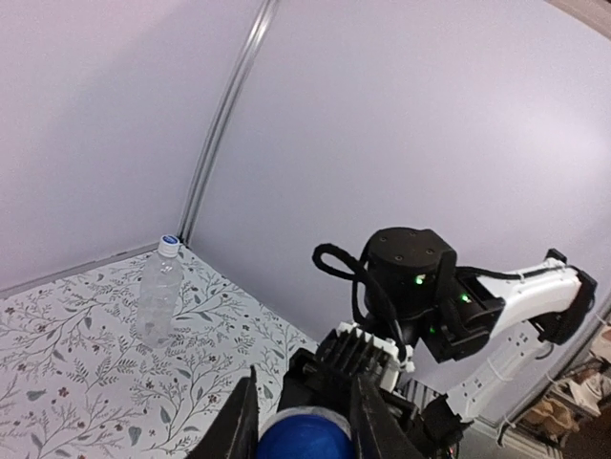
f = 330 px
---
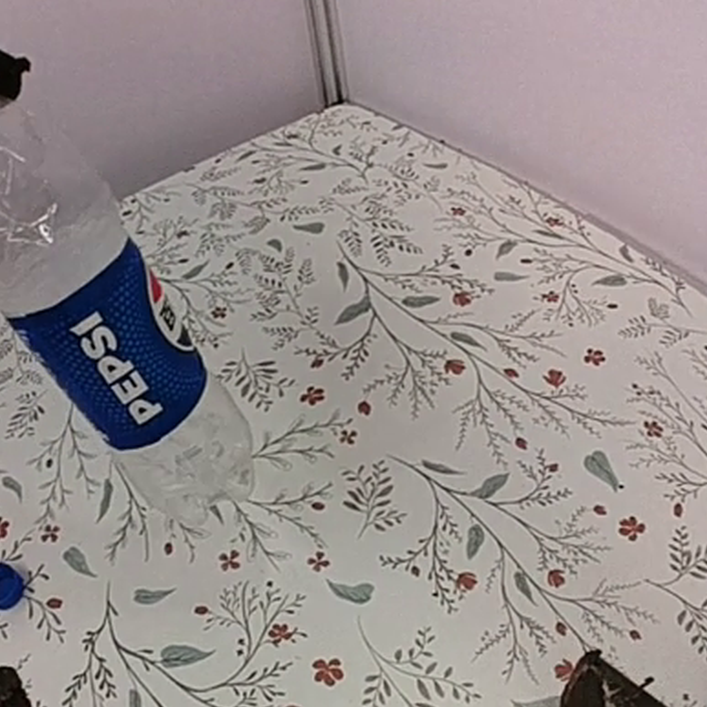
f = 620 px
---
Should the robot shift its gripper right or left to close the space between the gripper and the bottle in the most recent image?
Left
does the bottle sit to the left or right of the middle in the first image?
Left
